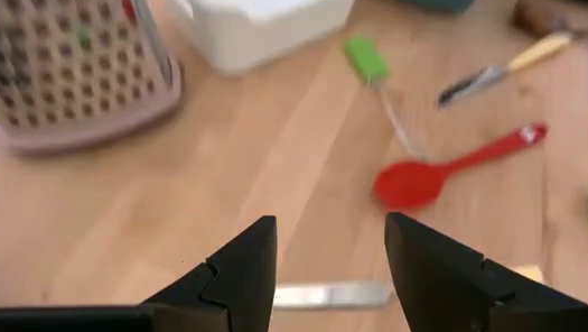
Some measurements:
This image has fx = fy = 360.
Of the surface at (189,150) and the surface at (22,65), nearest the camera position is the surface at (22,65).
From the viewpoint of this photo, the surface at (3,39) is 8.4 inches away.
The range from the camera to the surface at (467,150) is 13.2 inches.
